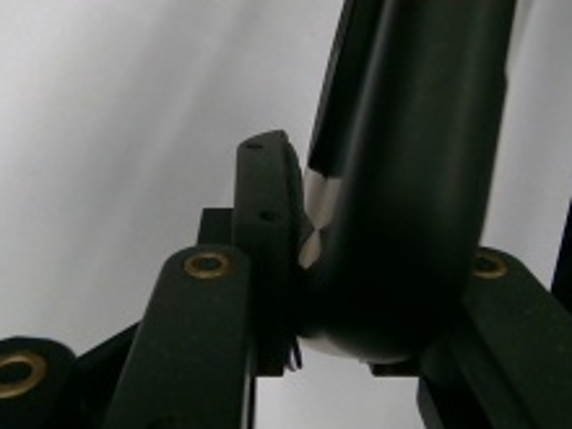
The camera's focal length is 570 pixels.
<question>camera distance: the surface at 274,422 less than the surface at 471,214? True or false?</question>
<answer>false</answer>
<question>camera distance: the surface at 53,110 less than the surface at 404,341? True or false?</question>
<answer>false</answer>
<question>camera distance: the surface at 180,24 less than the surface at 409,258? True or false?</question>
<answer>false</answer>
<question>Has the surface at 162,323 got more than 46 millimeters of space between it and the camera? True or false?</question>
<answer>true</answer>
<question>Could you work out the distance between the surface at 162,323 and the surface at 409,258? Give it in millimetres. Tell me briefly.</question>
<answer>Approximately 30 millimeters.</answer>
